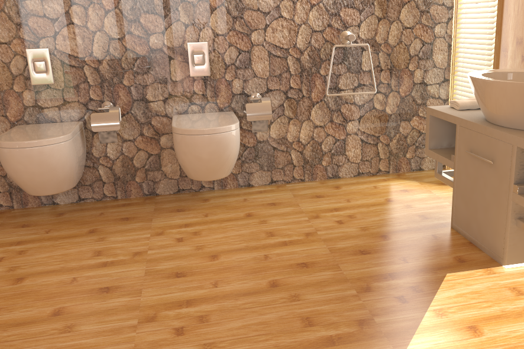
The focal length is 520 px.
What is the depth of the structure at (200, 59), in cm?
311.7
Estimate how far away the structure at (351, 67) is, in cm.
325.2
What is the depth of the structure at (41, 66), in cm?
294.9
